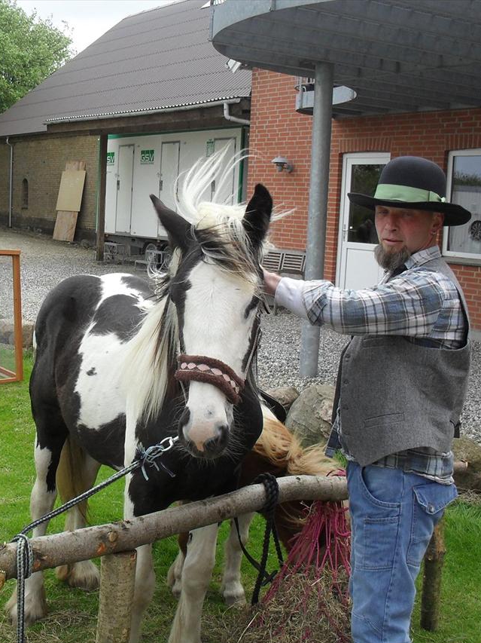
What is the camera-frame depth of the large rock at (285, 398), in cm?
646.9
